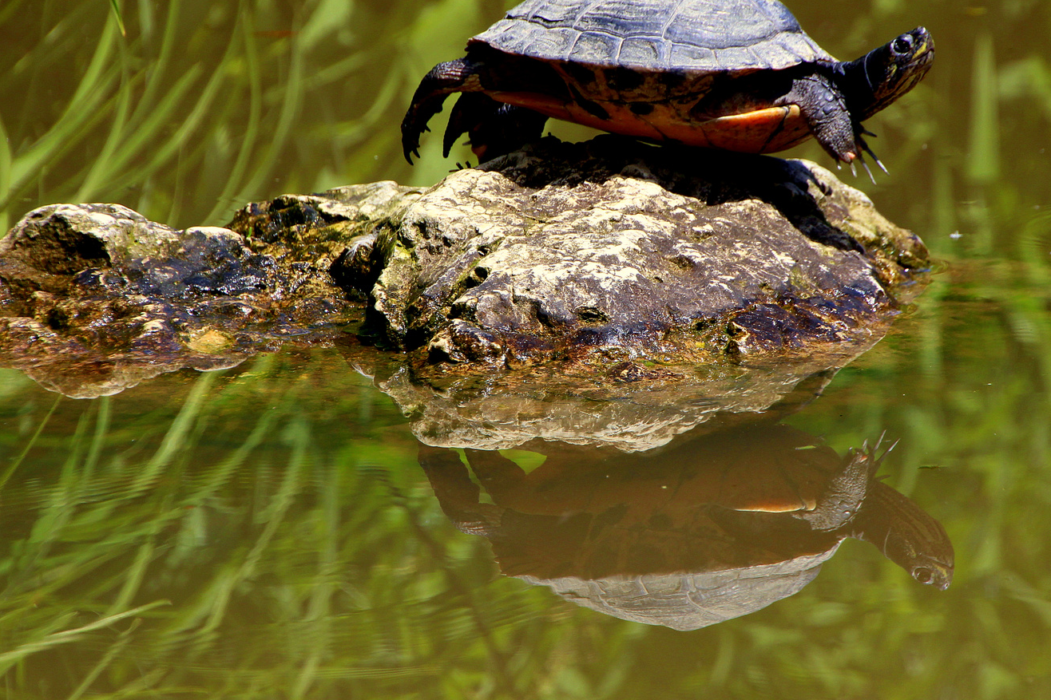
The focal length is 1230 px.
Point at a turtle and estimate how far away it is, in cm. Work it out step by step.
Pixel: (662, 69)
Opposite edges: (435, 66), (926, 69)
Size in pixels = √((926 - 435)² + (69 - 66)²) = 491 px
Real size ≈ 26.8 cm
Depth = focal length · real size / size in pixels = 1230 · 26.8 / 491 = 67.1 cm
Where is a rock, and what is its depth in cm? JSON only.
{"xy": [462, 274], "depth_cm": 61.5}
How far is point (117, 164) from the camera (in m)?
0.900
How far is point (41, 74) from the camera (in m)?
0.960
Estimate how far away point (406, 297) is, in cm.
62.9
